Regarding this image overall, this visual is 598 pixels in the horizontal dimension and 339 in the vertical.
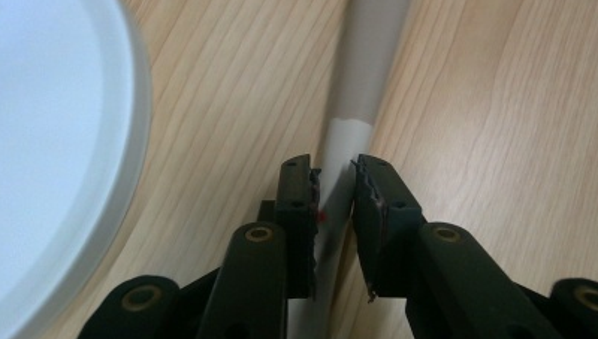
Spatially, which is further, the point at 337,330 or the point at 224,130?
the point at 224,130

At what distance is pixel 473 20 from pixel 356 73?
0.225ft

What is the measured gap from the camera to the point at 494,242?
111 mm

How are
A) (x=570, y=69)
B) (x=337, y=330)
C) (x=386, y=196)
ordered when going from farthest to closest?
(x=570, y=69)
(x=337, y=330)
(x=386, y=196)

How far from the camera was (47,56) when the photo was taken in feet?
0.415

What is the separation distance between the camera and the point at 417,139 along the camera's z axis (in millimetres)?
121

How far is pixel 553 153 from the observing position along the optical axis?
0.384 ft

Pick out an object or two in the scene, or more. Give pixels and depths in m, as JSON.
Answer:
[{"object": "utensil", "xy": [368, 61], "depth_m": 0.102}]

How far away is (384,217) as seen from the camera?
0.242 ft

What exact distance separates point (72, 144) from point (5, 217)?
0.033 metres

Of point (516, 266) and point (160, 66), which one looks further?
point (160, 66)

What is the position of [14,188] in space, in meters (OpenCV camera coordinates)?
(-0.101, 0.007, 0.115)

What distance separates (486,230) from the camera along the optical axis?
0.366ft

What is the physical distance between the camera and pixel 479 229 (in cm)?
11.2

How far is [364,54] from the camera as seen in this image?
103 mm

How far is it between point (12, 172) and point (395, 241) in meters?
0.133

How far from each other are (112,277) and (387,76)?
0.124m

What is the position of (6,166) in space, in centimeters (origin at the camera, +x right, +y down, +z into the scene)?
(-10.5, -0.1, 11.7)
